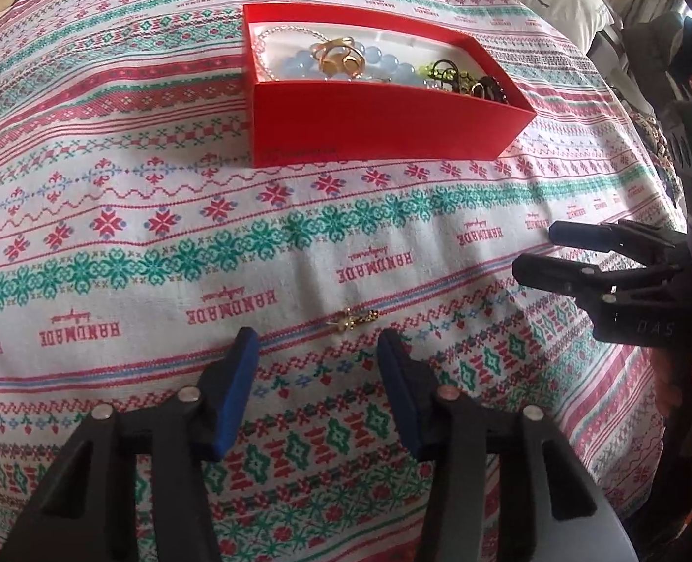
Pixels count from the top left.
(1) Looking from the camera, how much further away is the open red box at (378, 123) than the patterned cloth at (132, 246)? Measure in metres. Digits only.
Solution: 0.028
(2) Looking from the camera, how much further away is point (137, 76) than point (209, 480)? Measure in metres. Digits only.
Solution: 0.042
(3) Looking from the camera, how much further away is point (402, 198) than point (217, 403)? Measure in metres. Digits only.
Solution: 0.086
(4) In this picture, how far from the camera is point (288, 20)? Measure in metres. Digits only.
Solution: 0.134
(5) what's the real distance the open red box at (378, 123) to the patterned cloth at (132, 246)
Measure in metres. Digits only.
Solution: 0.132
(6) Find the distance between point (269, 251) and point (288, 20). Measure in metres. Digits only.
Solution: 0.148
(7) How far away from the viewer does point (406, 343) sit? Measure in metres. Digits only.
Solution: 0.134
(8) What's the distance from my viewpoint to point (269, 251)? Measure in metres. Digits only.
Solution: 0.131
